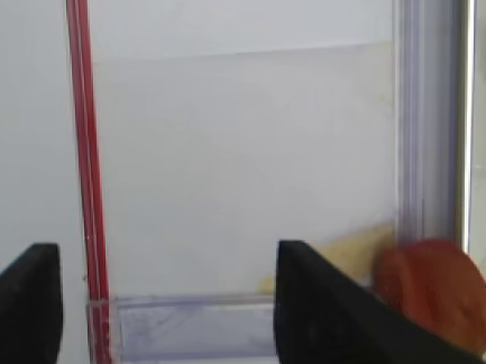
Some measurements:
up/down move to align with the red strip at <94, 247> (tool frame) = down by 8.5 cm
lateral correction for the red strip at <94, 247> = left
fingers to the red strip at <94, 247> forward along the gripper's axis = 15.6 cm
